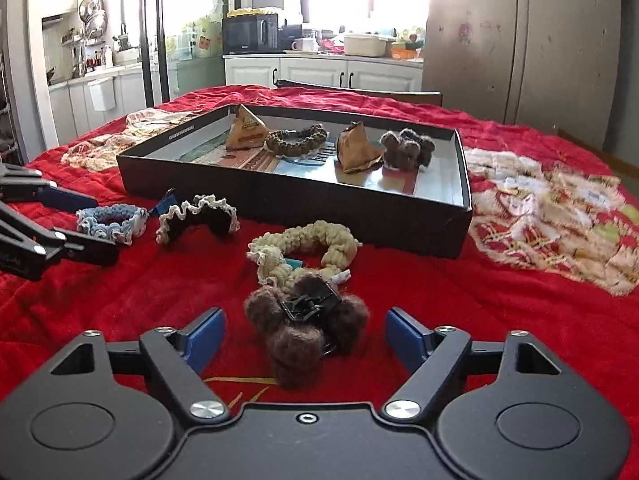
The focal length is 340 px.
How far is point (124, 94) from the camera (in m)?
2.406
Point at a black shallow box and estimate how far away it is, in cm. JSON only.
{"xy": [421, 213], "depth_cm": 21.0}
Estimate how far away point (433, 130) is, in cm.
37.7
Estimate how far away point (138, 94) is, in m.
2.312
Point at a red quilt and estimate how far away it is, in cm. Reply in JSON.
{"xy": [75, 291], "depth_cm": 18.2}
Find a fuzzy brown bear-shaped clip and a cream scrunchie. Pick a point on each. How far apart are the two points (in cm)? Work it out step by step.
Fuzzy brown bear-shaped clip: at (314, 322), depth ≈ 14.3 cm
Cream scrunchie: at (267, 251), depth ≈ 19.0 cm
Offset in the image plane ≈ 3.8 cm
Depth offset = 19.0 - 14.3 = 4.7 cm
Distance = √(offset in the image plane² + depth offset²) = √(3.8² + 4.7²) = 6.0 cm
